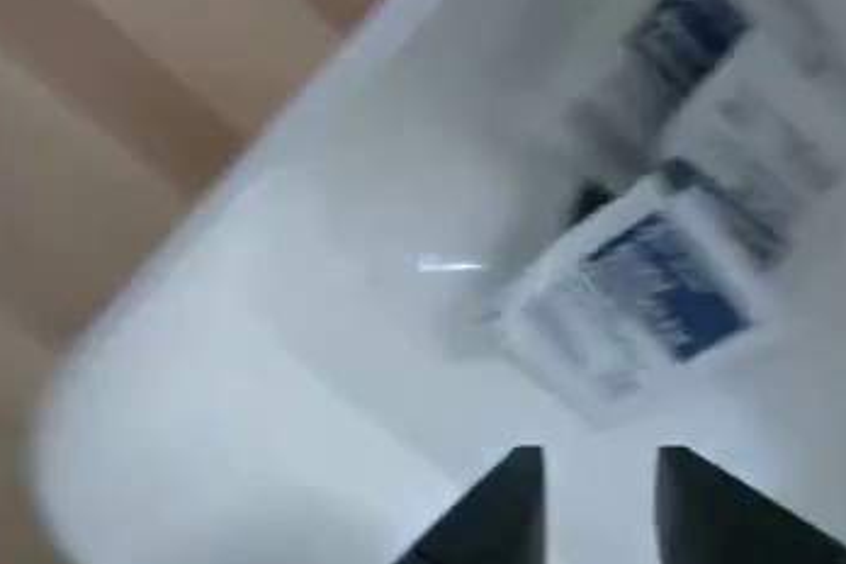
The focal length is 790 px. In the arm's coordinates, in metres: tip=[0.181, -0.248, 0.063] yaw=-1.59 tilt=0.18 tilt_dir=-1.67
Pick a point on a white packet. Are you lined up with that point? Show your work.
White packet: pixel (630, 307)
Going straight down, the gripper lands at: (531, 316)
Gap right in the picture ≈ 0.022 m
Gap up in the picture ≈ 0.001 m
Picture right, in the arm's axes = (cos(yaw), sin(yaw)) = (cos(-1.59), sin(-1.59)) = (-0.019, -1.000)
Picture up, in the arm's axes = (-sin(yaw), cos(yaw)) = (1.000, -0.019)
Move = gap right · picture right + gap up · picture up = 0.022 · (-0.019, -1.000) + 0.001 · (1.000, -0.019) = (0.001, -0.022) m
Target = tip + move = (0.181, -0.248) + (0.001, -0.022) = (0.182, -0.270) m
Distance to move = √(0.001² + (-0.022)²) = 0.022 m
Lined up (within 0.02 m)? 0.022 ≥ 0.02, so no
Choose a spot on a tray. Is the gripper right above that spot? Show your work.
Tray: pixel (229, 487)
Going straight down, the gripper lands at: (531, 316)
Gap right in the picture ≈ -0.070 m
Gap up in the picture ≈ -0.043 m
Picture right, in the arm's axes = (cos(yaw), sin(yaw)) = (cos(-1.59), sin(-1.59)) = (-0.019, -1.000)
Picture up, in the arm's axes = (-sin(yaw), cos(yaw)) = (1.000, -0.019)
Move = gap right · picture right + gap up · picture up = -0.070 · (-0.019, -1.000) + (-0.043) · (1.000, -0.019) = (-0.042, 0.071) m
Target = tip + move = (0.181, -0.248) + (-0.042, 0.071) = (0.139, -0.177) m
Distance to move = √((-0.042)² + 0.071²) = 0.082 m
Lined up (within 0.02 m)? 0.082 ≥ 0.02, so no
